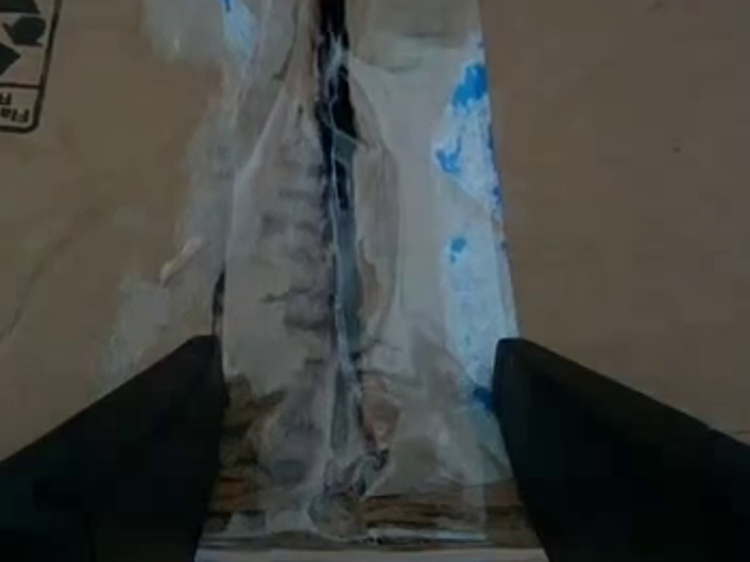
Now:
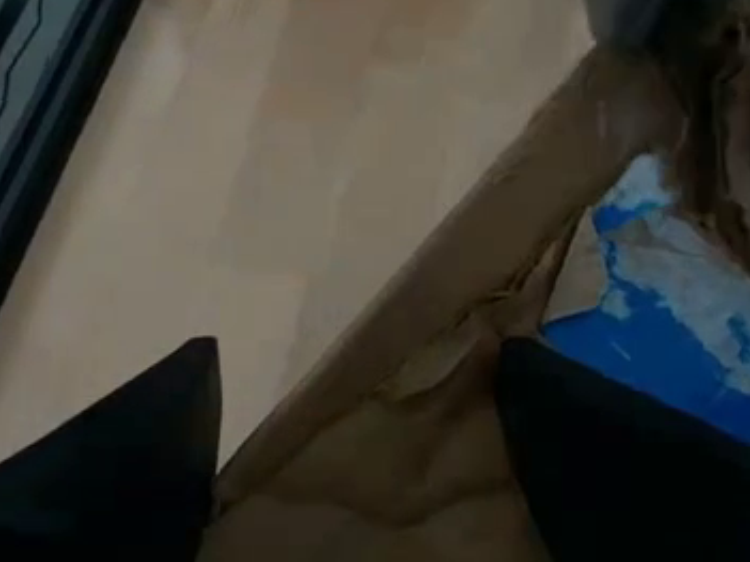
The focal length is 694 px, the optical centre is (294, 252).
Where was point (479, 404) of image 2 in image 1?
moved
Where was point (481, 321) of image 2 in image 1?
moved
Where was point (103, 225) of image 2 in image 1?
out of view
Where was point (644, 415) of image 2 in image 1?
on the gripper
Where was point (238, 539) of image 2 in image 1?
moved
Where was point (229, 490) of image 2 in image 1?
on the gripper
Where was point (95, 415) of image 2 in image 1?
on the gripper
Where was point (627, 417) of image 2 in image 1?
on the gripper
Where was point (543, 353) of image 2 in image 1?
on the gripper
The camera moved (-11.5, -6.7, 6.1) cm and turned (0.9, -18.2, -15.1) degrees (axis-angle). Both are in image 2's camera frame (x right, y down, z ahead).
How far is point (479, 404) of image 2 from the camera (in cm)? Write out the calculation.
Same point in image 1: it moved, so can't triangulate
Depth: about 10.8 cm
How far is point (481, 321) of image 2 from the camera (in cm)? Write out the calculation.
Same point in image 1: it moved, so can't triangulate
Depth: about 11.0 cm
